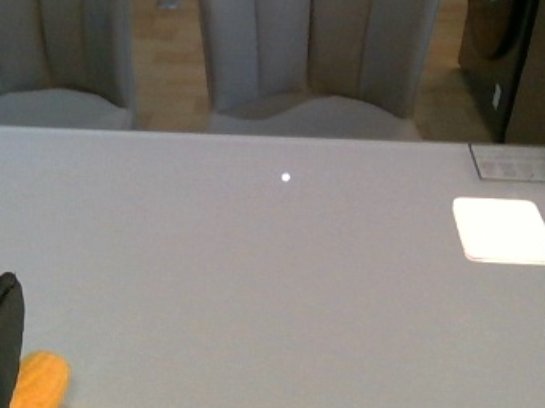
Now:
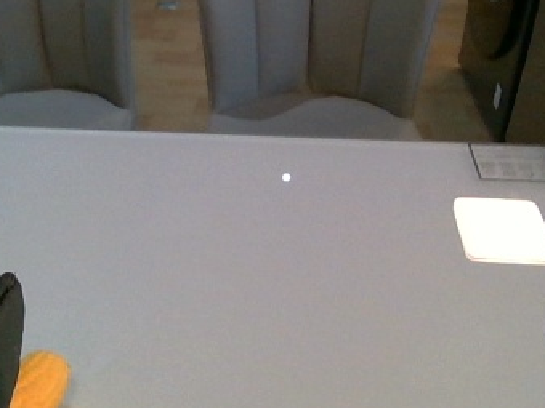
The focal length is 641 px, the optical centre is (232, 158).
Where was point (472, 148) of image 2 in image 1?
[471, 148]
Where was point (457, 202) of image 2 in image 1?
[457, 202]
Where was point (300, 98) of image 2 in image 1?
[300, 98]
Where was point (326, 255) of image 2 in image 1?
[326, 255]
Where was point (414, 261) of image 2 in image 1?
[414, 261]
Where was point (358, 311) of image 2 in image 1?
[358, 311]
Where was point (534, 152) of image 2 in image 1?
[534, 153]
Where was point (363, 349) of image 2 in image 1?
[363, 349]
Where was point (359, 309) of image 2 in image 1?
[360, 309]
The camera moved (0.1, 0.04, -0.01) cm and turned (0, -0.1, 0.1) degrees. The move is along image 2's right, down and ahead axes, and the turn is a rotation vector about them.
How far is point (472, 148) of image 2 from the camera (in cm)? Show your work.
In image 1: (471, 148)
Lens distortion: small
Corrected for the turn = (471, 148) rotated by (0, 0.1, -0.1) degrees = (472, 148)
Parallax in x = 472 - 472 = 0 px, too small to triangulate
Depth ≈ 78.5 cm
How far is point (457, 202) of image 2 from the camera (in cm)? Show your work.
In image 1: (457, 202)
Lens distortion: small
Corrected for the turn = (457, 202) rotated by (0, 0.1, -0.1) degrees = (458, 202)
Parallax in x = 458 - 457 = 1 px, too small to triangulate
Depth ≈ 69.7 cm
